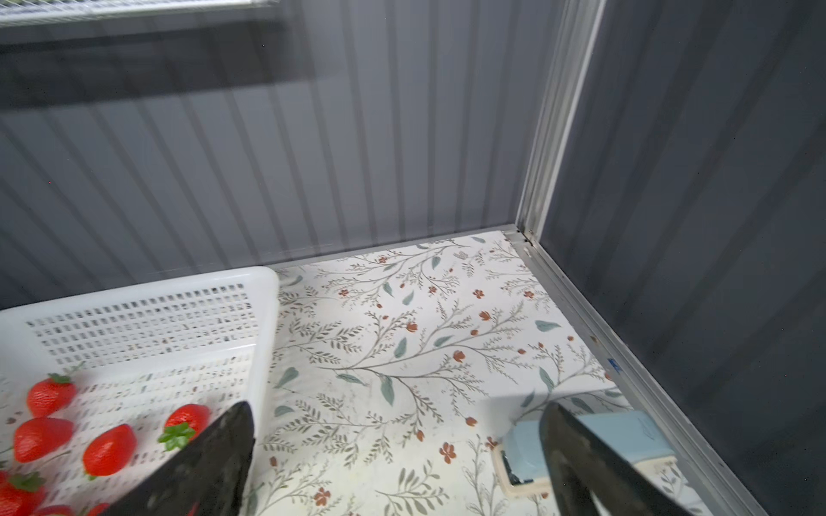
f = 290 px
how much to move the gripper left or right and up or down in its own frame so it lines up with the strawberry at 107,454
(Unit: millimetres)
left by 295; down by 211
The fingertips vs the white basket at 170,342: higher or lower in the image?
lower
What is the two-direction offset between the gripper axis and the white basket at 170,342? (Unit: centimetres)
left by 29.2; down by 17.0
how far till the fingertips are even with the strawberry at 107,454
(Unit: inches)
4.3
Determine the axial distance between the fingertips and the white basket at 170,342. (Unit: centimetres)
21.4
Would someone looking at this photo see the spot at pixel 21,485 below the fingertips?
yes
